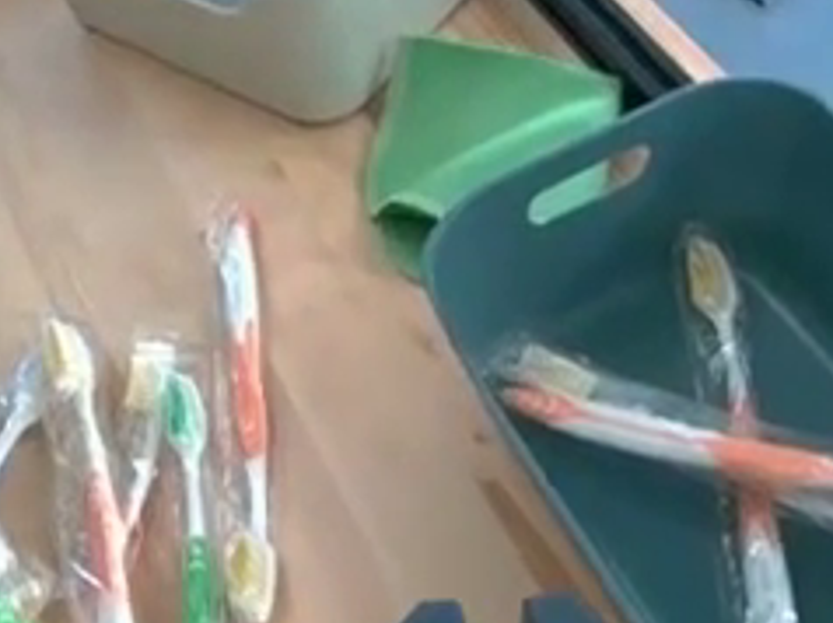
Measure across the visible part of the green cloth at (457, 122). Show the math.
Physical span: about 9.7 cm
Endpoints: (364, 198), (541, 56)
Span in the image = sqrt((541 - 364)^2 + (198 - 56)^2) = 227 px
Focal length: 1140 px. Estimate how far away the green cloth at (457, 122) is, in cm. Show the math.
Depth = focal length * physical span / span in the image = 1140 * 9.7 / 227 = 48.7 cm
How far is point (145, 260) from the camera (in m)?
0.471
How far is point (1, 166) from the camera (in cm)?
51.0
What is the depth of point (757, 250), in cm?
40.8
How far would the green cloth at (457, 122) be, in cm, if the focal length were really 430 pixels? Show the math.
Depth = focal length * physical span / span in the image = 430 * 9.7 / 227 = 18.4 cm
